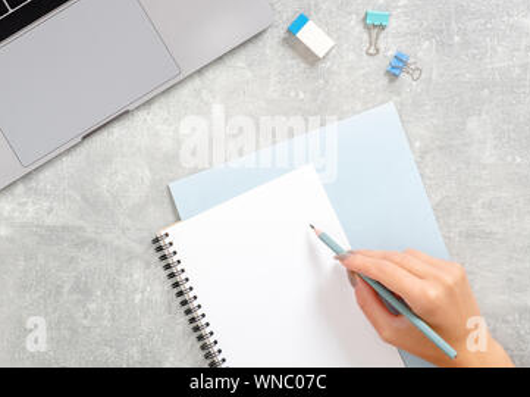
**So how long's the blue pencil at x=394, y=302, in cm? A rough figure will do. Return JSON.**
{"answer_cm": 16}

**Does the light blue notebook at x=348, y=181 measure less than 47 cm from side to side? Return JSON.**
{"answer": true}

**Actual length of the white eraser at x=311, y=36, please. Give it in cm. A rough figure will do. Return JSON.**
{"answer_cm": 4}

**How wide is the white eraser at x=311, y=36 where the fingers would close on it, in cm? A rough figure will do. Return JSON.**
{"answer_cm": 2}

**I'm about to grab the spiral notebook at x=269, y=281. How wide is it, in cm? A rough figure will do. Return JSON.**
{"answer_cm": 18}

**Would the blue pencil at x=394, y=302 make it through a 2 cm-wide passage? Return JSON.**
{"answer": true}

